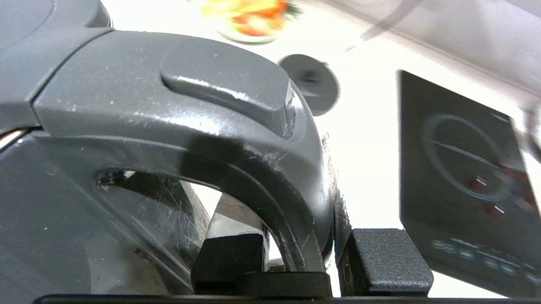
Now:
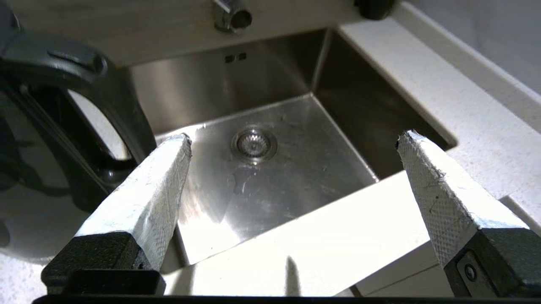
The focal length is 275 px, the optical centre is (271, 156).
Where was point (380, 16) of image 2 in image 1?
out of view
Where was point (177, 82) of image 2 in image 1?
out of view
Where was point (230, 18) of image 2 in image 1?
out of view
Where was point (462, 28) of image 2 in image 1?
out of view
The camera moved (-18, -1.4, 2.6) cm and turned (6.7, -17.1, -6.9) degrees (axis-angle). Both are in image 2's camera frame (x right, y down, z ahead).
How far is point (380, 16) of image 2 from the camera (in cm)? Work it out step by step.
In image 1: out of view, so can't triangulate
Depth by eye ≈ 65.4 cm
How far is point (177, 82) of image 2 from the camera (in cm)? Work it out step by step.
In image 1: out of view, so can't triangulate
Depth by eye ≈ 57.4 cm
